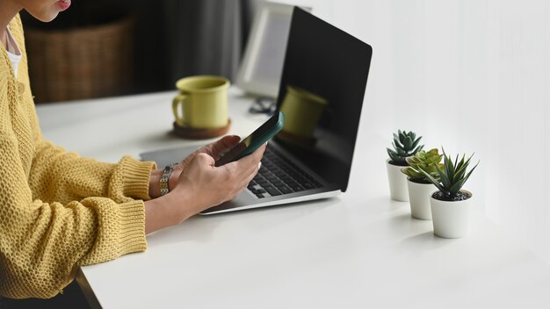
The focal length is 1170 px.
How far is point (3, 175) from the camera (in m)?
1.486
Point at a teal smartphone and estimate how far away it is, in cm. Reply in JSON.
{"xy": [254, 140], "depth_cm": 161.3}
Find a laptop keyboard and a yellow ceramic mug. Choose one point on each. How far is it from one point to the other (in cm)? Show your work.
Laptop keyboard: pixel (279, 176), depth ≈ 172.5 cm
Yellow ceramic mug: pixel (201, 102), depth ≈ 193.0 cm
Gap across the image ≈ 17.5 cm
Depth gap = 193.0 − 172.5 = 20.5 cm
Straight-line distance = √(gap across the image² + depth gap²) = √(17.5² + 20.5²) = 27.0 cm
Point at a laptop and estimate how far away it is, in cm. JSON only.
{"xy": [332, 132], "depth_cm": 171.6}
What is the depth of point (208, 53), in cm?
299.6
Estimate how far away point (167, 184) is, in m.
1.680
